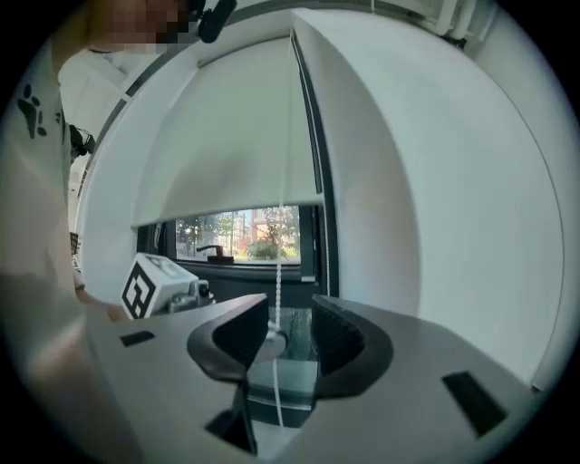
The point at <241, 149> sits 31.1 cm from the camera.
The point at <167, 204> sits 33.4 cm from the camera.
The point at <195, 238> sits 51.0 cm from the camera.
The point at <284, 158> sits 28.8 cm from the camera.
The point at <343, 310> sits 7.6 cm from the camera.
